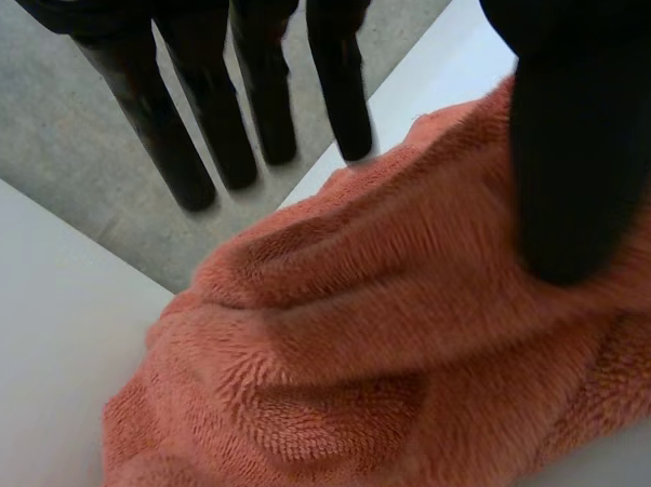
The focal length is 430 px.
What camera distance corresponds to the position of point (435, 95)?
0.35 meters

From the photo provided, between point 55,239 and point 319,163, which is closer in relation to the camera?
point 55,239

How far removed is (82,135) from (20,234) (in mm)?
125

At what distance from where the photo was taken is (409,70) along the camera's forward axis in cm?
47.4

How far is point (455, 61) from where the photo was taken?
0.36 m

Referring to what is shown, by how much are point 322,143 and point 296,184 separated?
6.1 cm

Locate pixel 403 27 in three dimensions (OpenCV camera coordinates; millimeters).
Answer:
(99, -274, 538)

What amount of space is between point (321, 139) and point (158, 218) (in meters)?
0.22

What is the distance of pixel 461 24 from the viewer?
0.43m

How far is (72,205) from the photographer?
0.47 meters

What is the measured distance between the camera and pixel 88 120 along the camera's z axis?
45.9cm

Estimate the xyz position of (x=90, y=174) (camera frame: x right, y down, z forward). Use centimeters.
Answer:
(-25.8, -7.6, 47.0)

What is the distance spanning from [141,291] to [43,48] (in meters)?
0.27

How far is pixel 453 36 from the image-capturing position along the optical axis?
1.382ft

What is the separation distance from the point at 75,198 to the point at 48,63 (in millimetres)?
138

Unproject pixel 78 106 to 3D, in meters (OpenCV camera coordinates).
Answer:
(-0.261, -0.145, 0.454)

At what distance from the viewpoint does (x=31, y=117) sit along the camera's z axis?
0.44m

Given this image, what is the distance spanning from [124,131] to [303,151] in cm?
20.3

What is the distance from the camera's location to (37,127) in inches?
17.60

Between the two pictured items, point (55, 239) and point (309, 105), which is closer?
point (55, 239)
